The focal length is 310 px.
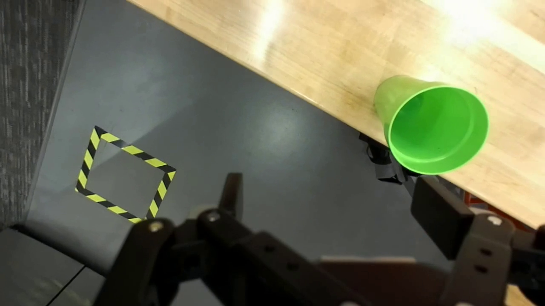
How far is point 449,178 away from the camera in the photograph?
472mm

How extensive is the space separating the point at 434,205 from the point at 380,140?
1.111 feet

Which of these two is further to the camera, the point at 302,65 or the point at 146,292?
the point at 302,65

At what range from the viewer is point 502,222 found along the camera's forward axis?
4.47 inches

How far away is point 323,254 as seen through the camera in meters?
1.705

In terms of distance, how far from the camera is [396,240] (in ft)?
5.297

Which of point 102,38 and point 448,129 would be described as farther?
point 102,38

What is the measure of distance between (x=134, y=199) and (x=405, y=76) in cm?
168.5

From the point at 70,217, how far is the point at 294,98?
153.1cm

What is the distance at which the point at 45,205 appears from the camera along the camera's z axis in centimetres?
187.0

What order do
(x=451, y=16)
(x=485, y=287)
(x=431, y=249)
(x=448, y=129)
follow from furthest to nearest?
1. (x=431, y=249)
2. (x=451, y=16)
3. (x=448, y=129)
4. (x=485, y=287)

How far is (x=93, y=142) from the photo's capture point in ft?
5.433

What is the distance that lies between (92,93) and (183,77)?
492 mm

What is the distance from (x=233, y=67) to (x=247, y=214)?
0.776 meters

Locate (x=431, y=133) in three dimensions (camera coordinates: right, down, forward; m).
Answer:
(0.190, -0.023, 0.374)

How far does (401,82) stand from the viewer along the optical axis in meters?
0.374

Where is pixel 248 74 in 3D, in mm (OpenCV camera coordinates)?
(-108, -356, 1415)

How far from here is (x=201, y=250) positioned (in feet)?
0.368

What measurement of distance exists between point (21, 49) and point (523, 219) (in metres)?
2.007

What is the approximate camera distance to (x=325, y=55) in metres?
0.429

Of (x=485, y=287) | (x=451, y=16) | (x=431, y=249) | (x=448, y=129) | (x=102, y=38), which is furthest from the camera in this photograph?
(x=431, y=249)

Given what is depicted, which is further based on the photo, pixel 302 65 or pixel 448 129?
pixel 302 65

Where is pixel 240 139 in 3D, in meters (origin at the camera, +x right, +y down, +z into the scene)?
(-0.160, -0.066, 1.536)
